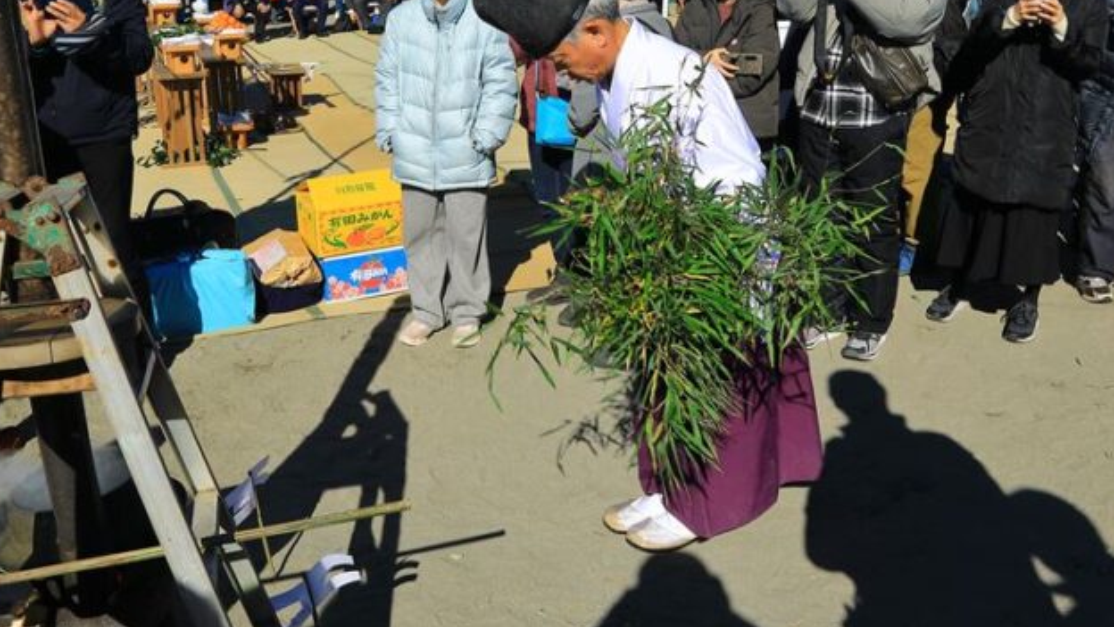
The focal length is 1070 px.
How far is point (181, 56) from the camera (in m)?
8.859
